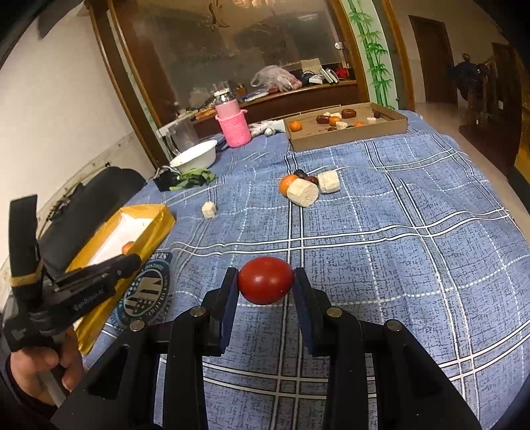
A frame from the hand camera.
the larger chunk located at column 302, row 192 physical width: 42mm
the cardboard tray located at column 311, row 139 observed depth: 403mm
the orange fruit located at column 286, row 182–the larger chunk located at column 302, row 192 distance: 38mm
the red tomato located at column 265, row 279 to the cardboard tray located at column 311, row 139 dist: 376mm
